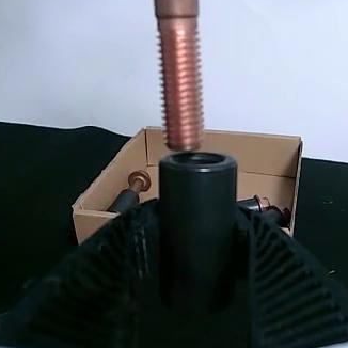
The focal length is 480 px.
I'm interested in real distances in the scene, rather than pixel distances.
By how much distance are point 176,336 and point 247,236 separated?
8.56 inches

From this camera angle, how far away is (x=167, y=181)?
0.114 metres

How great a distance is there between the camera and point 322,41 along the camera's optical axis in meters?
0.425

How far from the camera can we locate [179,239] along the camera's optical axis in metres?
0.115

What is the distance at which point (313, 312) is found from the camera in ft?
0.293

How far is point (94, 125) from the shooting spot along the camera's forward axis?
554 mm

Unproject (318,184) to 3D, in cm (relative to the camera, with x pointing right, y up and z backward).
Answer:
(13.6, -1.0, -44.9)

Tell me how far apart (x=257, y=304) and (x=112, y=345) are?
27mm

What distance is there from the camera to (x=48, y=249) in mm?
392

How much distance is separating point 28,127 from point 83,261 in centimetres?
55.3

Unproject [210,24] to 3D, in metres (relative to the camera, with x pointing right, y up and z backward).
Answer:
(0.035, 0.142, -0.453)

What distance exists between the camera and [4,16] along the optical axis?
522 millimetres

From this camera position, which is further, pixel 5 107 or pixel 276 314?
pixel 5 107

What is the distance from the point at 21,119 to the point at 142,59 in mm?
178

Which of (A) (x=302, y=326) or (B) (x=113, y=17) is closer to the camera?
(A) (x=302, y=326)

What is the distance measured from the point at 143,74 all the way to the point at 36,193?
16.0cm

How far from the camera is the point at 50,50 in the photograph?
1.725 ft

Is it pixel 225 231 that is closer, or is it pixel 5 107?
pixel 225 231

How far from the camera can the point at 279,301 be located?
9.2 centimetres

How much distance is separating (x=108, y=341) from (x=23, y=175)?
442 millimetres

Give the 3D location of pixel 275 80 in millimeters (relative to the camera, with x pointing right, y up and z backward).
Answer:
(99, 90, -459)
